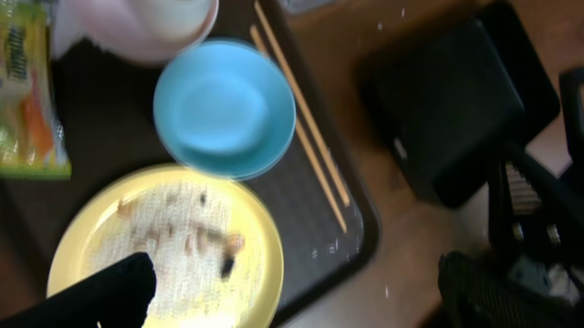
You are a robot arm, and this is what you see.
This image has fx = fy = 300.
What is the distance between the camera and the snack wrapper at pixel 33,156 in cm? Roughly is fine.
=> 23 cm
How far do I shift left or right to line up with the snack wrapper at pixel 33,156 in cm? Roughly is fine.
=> 20 cm left
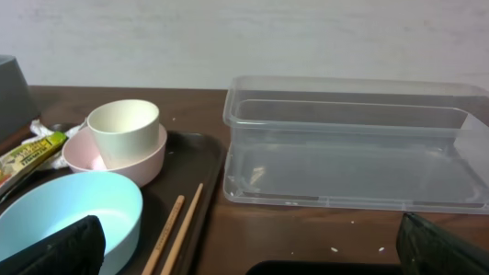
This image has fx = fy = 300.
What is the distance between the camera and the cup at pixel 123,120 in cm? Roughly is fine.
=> 35 cm
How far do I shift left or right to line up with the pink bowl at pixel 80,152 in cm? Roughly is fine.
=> 20 cm left
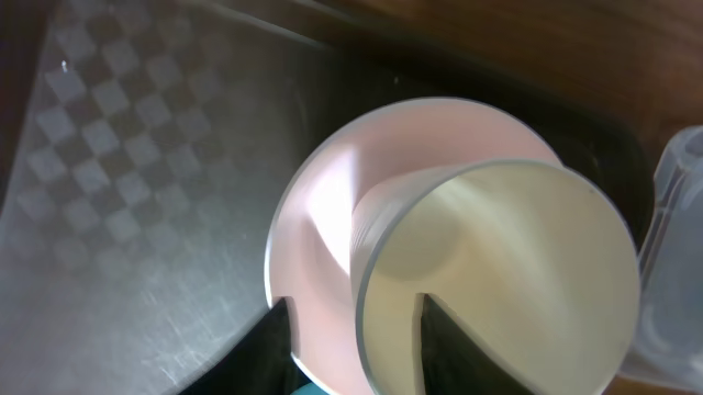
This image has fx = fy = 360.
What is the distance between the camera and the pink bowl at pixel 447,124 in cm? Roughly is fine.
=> 15 cm
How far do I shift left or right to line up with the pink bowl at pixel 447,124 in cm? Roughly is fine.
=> 4 cm right
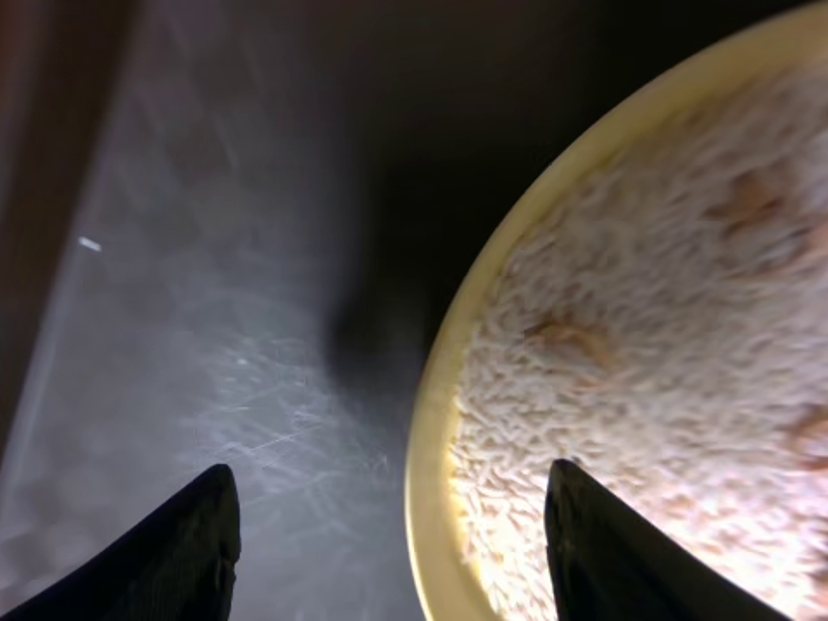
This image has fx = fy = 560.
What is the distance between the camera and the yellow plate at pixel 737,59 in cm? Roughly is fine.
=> 11 cm
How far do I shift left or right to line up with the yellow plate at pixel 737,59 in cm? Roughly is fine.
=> 7 cm right
